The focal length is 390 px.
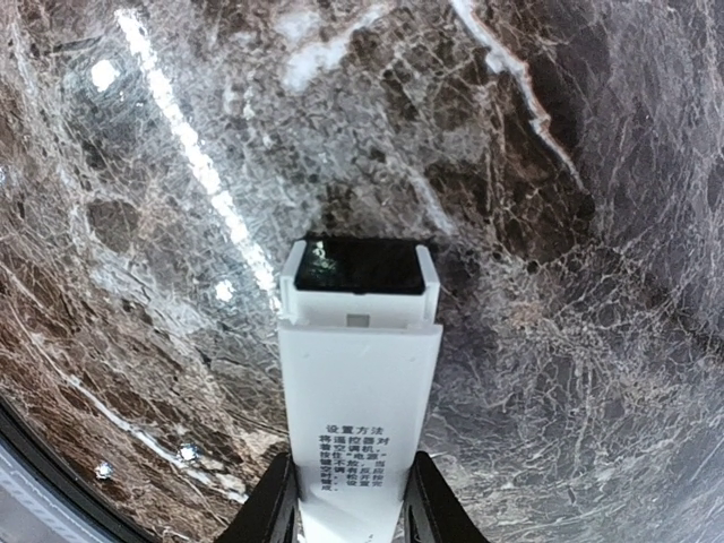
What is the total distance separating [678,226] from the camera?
8.4cm

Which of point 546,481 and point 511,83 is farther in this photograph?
point 546,481

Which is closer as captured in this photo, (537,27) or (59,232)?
(537,27)

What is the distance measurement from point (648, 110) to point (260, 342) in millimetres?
121

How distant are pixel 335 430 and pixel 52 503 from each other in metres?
0.239

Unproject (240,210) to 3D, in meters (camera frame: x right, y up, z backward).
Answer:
(-0.026, 0.014, -0.088)

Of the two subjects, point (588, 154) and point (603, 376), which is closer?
point (588, 154)

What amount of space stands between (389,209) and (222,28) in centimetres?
5.6

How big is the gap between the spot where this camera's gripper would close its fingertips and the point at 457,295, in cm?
5.3

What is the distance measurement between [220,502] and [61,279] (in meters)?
0.115

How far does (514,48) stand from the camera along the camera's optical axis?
0.227 ft

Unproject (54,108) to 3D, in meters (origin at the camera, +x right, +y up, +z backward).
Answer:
(-0.079, 0.044, -0.076)

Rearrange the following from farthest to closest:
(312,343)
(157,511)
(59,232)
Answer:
(157,511) → (59,232) → (312,343)

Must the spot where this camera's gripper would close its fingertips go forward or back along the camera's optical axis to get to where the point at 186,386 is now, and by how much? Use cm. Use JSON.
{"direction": "forward", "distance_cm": 2.0}

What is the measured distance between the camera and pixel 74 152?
8.1cm

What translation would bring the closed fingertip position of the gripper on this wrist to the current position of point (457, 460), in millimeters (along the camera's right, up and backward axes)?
(38, -16, -31)

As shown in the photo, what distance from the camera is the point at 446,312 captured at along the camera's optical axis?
9.8cm

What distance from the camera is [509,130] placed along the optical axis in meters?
0.077

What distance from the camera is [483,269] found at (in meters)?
0.092

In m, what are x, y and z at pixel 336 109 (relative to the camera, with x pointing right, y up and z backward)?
(-0.003, 0.035, -0.077)

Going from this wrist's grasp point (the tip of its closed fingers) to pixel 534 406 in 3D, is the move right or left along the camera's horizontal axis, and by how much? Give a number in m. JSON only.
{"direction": "right", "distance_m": 0.060}

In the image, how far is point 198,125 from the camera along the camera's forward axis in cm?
7.9

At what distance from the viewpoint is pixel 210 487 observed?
0.457 ft

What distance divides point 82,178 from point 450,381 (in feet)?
0.389

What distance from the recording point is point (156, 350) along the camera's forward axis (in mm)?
107

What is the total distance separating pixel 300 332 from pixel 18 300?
11.6 cm

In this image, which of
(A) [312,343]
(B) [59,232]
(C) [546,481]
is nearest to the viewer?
(A) [312,343]
